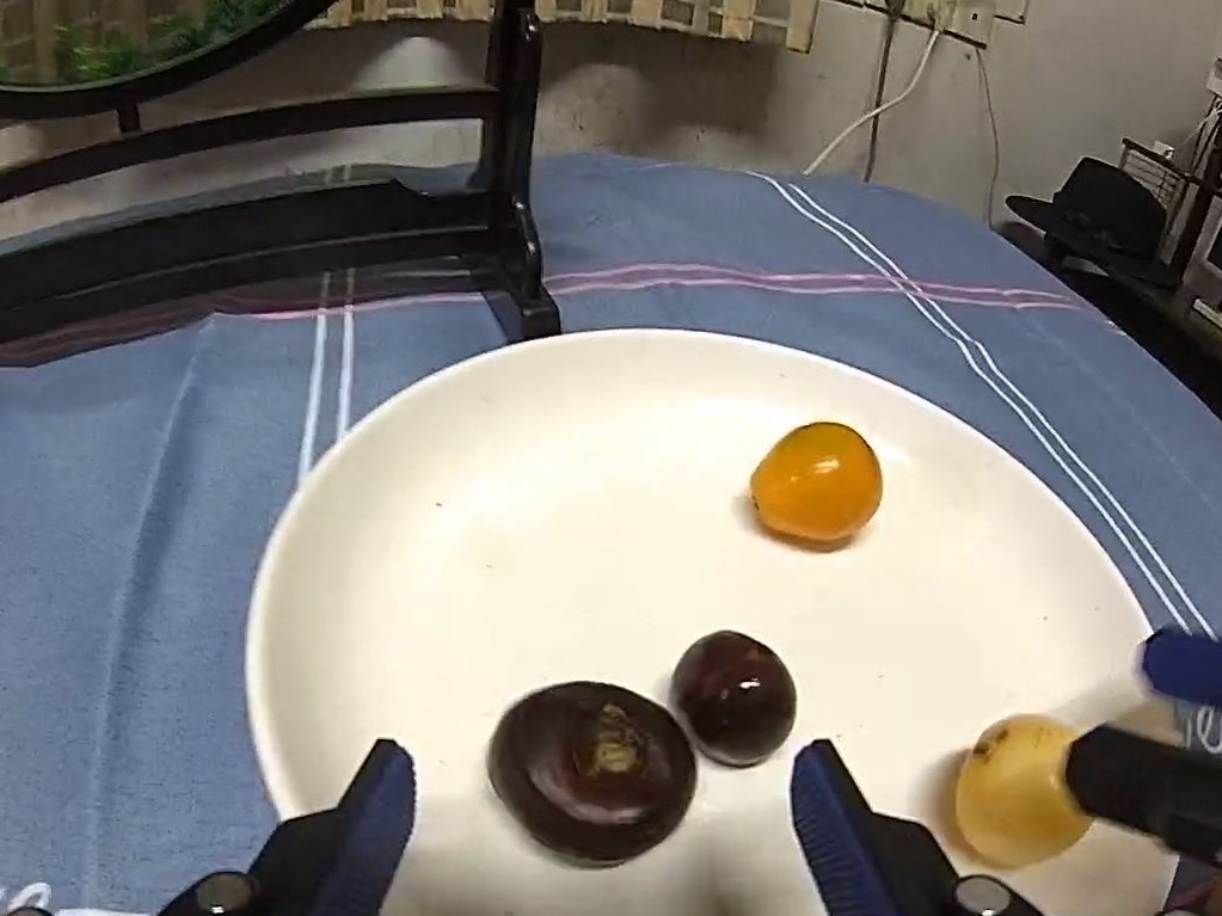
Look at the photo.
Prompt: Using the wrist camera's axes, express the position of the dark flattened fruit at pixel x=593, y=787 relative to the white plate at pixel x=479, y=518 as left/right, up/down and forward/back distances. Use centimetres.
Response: Right: 3.5 cm, then down: 5.8 cm, then back: 7.9 cm

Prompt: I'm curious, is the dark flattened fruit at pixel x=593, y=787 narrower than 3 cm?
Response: No

